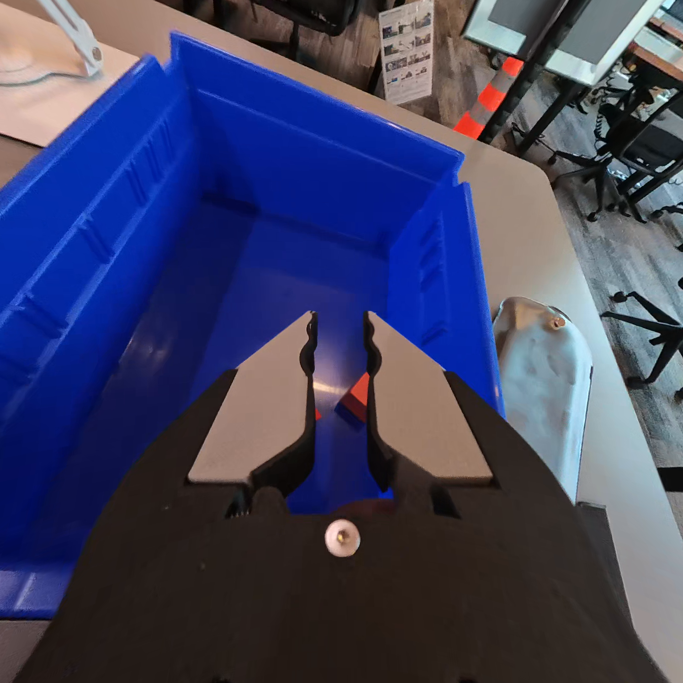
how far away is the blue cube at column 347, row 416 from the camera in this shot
About 0.211 m
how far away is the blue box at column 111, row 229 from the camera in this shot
About 0.157 m
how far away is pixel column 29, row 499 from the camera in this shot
About 0.137 m
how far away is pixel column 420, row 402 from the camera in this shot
About 0.083 m
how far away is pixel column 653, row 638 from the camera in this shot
About 0.208 m
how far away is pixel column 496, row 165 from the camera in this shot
About 0.454 m
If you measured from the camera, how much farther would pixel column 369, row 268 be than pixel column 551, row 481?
About 0.218 m
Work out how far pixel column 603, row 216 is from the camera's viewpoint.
About 2.283 m
